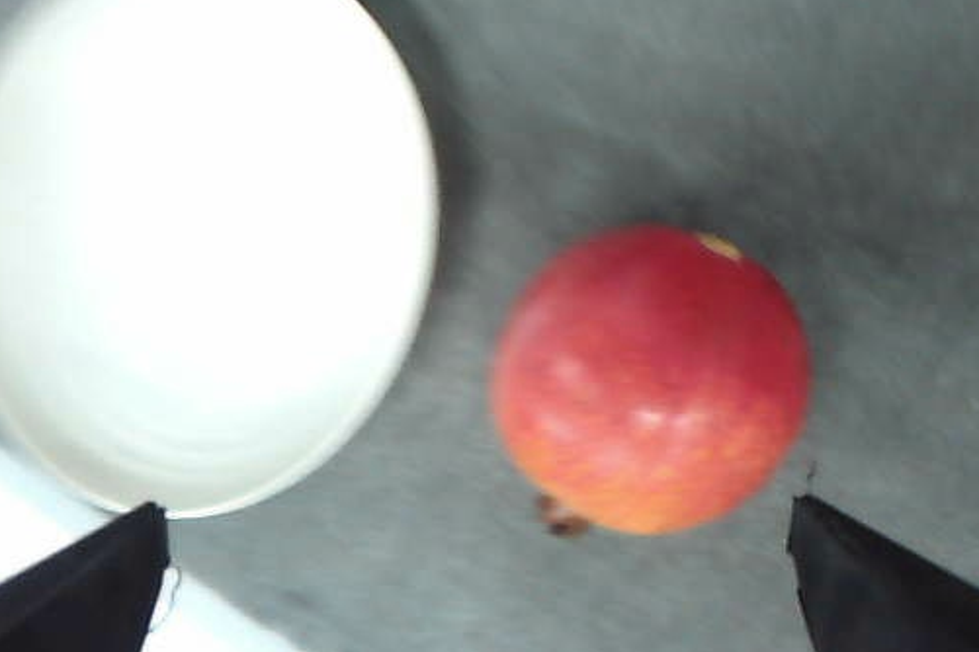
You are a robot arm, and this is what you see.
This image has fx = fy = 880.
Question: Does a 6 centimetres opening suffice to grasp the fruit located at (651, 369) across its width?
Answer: Nope

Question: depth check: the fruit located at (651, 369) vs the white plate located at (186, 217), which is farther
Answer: white plate

